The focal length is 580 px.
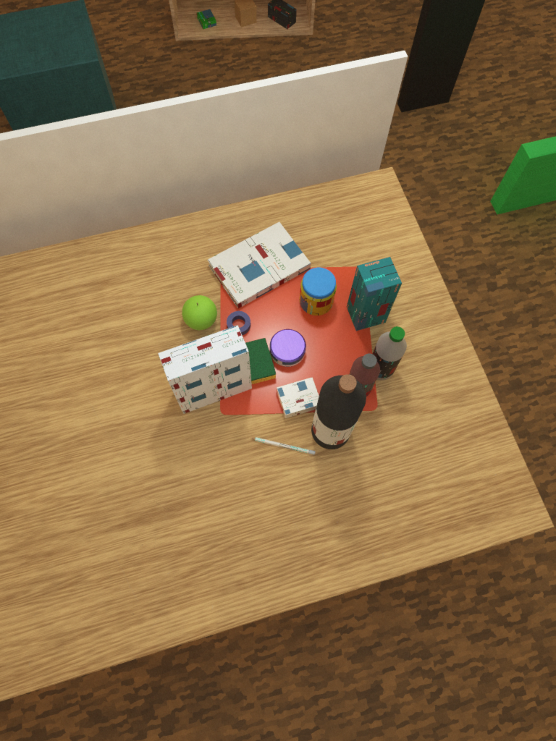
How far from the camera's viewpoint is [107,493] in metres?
1.256

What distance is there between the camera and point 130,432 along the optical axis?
1.306m

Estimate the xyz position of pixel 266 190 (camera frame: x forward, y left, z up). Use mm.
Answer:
(1660, 34, 513)

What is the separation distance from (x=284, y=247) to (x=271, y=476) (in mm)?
570

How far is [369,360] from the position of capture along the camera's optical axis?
1.204 m

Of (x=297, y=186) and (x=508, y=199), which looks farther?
(x=508, y=199)

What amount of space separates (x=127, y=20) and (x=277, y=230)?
207.4 cm

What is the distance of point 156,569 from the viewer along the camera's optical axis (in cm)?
120.1

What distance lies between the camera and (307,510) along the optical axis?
1.248m

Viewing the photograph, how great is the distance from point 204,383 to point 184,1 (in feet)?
8.067

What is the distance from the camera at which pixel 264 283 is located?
1.419m

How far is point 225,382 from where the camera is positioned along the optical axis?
4.086 feet

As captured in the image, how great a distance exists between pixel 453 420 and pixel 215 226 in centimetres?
76.7

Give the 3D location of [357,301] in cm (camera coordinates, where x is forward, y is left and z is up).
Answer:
(132.4, -18.0, 15.7)

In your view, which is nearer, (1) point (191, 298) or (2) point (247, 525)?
(2) point (247, 525)

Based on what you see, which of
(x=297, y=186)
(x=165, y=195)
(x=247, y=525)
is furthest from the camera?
(x=297, y=186)

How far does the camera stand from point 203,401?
1295 mm
